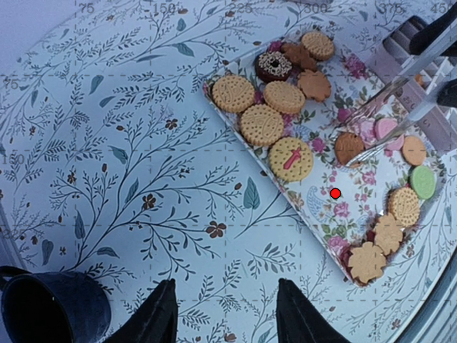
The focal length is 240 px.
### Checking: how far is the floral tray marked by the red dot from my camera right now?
Roughly 24.4 centimeters

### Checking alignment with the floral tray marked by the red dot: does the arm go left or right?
Right

